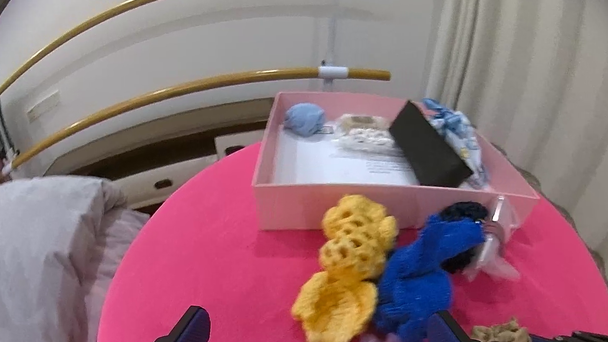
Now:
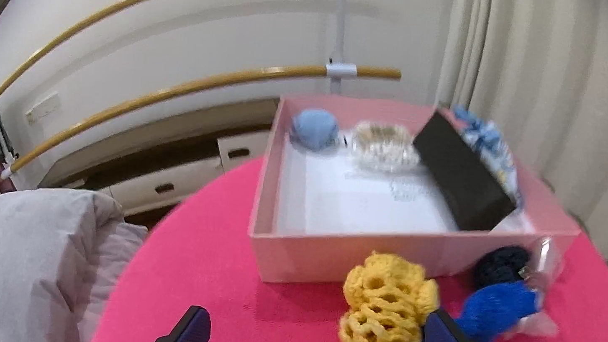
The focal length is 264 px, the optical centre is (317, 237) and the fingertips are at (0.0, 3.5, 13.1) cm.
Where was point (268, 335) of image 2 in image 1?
[265, 267]
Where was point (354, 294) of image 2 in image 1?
[330, 225]
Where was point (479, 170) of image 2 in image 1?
[442, 146]
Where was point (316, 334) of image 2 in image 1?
[304, 264]
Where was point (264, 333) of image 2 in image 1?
[262, 266]
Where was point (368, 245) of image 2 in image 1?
[342, 193]
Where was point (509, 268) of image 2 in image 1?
[463, 217]
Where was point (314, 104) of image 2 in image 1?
[305, 98]
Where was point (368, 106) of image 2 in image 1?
[352, 99]
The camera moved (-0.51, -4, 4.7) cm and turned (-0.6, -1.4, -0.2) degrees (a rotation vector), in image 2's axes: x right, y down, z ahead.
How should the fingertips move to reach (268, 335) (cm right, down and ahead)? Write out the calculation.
Match in image 1: (265, 267)
Lens distortion: too large to triangulate
Depth by eye ≈ 15.5 cm
Right of the camera ≈ -3.1 cm
Down from the camera ≈ 6.1 cm
Offset = (right, down, depth) - fingertips = (-3.1, 6.1, 15.5) - (0.0, 3.5, 13.1) = (-3.1, 2.6, 2.4) cm
Between the fingers? no
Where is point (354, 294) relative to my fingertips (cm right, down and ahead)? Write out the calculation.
Match in image 1: (330, 225)
Lens distortion: small
Corrected for the turn = (330, 225) rotated by (0.6, 1.4, 0.2) degrees = (337, 222)
Parallax in y = 222 - 294 = -72 px
Pixels from centre = 222 - 237 = -15 px
Depth = (focal length · move down - pixels from centre · move ahead) / parallax = (264 · (-4) - (-15) · 4.7) / (-72) = (-1056 - (-70.5)) / (-72) = -985.5 / (-72) = 13.7 cm
Right of the camera = (x - centre x) · depth / focal length = (354 - 317) · 13.7 / 264 = 1.9 cm
Down from the camera = (y - centre y) · depth / focal length = (294 - 237) · 13.7 / 264 = 3.0 cm
Offset = (right, down, depth) - fingertips = (1.9, 3.0, 13.7) - (0.0, 3.5, 13.1) = (1.9, -0.5, 0.6) cm
Between the fingers? maybe
